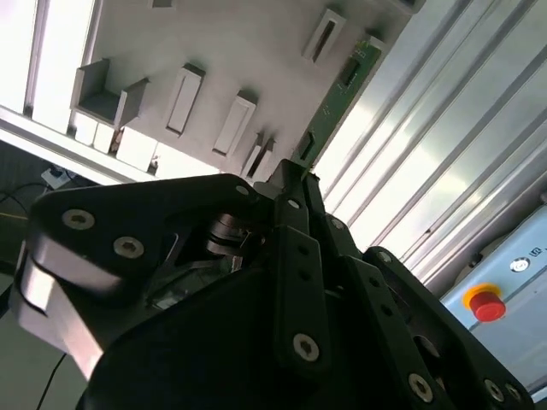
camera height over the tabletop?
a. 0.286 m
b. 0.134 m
a

